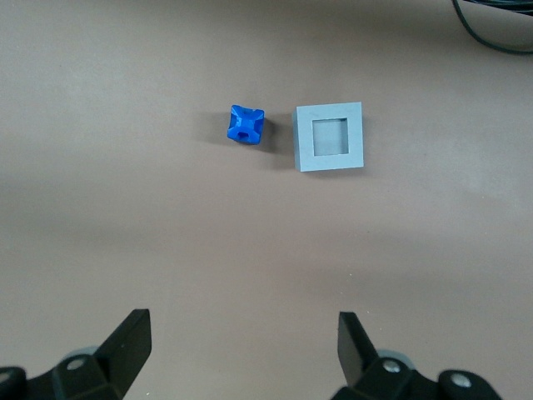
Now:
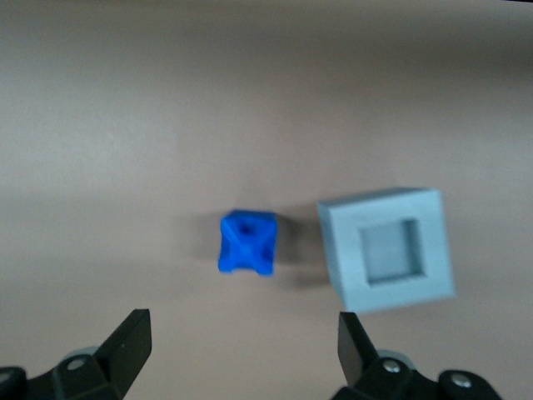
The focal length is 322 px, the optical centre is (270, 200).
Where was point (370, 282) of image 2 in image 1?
[315, 155]
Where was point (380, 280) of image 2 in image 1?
[321, 155]
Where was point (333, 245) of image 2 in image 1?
[297, 131]
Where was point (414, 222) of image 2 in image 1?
[345, 120]
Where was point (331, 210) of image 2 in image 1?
[297, 107]
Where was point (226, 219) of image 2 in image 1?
[235, 106]
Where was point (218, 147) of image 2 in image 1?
[231, 69]
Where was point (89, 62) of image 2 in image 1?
[150, 0]
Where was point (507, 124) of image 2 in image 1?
[419, 76]
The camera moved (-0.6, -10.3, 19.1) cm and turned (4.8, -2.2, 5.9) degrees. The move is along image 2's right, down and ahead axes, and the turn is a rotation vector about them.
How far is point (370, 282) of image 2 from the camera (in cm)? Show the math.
Same point in image 1: (315, 155)
Lens distortion: small
With the camera's turn undone = (315, 155) rotated by (-4.8, 2.2, -5.9) degrees = (324, 177)
Shift in y = 177 - 282 = -105 px
Pixels from centre = 177 - 200 = -23 px
Depth = (focal length * move down - pixels from centre * move ahead) / shift = (322 * (-10.3) - (-23) * 19.1) / (-105) = (-3316.6 - (-439.3)) / (-105) = -2877.3 / (-105) = 27.4 cm
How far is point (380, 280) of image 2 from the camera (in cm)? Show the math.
Same point in image 1: (321, 155)
Lens distortion: small
With the camera's turn undone = (321, 155) rotated by (-4.8, 2.2, -5.9) degrees = (330, 176)
Shift in y = 176 - 280 = -104 px
Pixels from centre = 176 - 200 = -24 px
Depth = (focal length * move down - pixels from centre * move ahead) / shift = (322 * (-10.3) - (-24) * 19.1) / (-104) = (-3316.6 - (-458.4)) / (-104) = -2858.2 / (-104) = 27.5 cm
